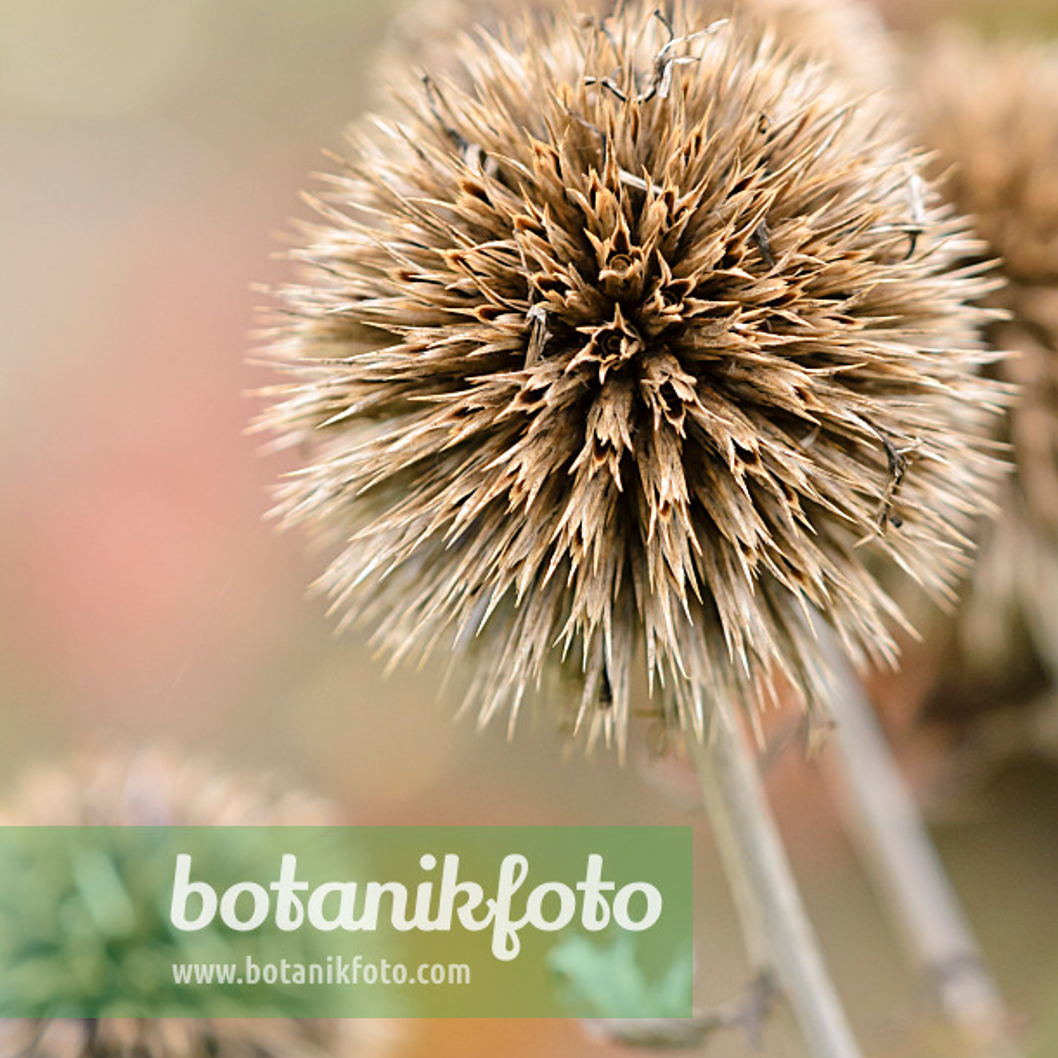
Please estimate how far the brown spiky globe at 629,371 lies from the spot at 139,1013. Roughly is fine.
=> 7 centimetres
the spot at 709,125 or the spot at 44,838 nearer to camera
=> The spot at 709,125
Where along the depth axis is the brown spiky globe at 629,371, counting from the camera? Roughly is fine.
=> 11 centimetres
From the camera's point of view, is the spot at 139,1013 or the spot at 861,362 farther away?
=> The spot at 139,1013
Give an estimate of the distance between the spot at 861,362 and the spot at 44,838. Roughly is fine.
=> 8 centimetres
